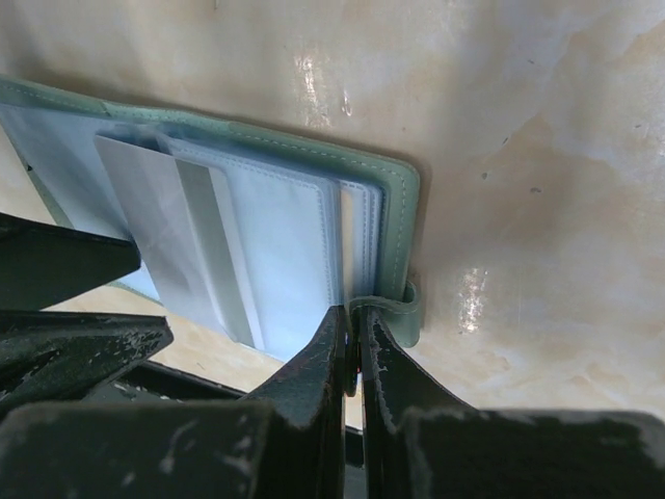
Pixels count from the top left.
distance from camera to the spot at pixel 1,262? No need to be exact. Reply in plain English.
=> From the viewpoint of this photo, the spot at pixel 1,262 is 169 mm away.
Please tell me whether the spot at pixel 638,361 or the spot at pixel 425,396 is farther from the camera. Reply in plain English.
=> Looking at the spot at pixel 638,361 and the spot at pixel 425,396, the one further back is the spot at pixel 638,361.
how far between the spot at pixel 426,323 and the spot at pixel 1,262
No need to be exact. Reply in plain English.
=> The distance from the spot at pixel 426,323 to the spot at pixel 1,262 is 153 mm.
Distance of the spot at pixel 296,207 from the lens? No need to be exact. Reply in plain English.
=> From the viewpoint of this photo, the spot at pixel 296,207 is 137 mm away.
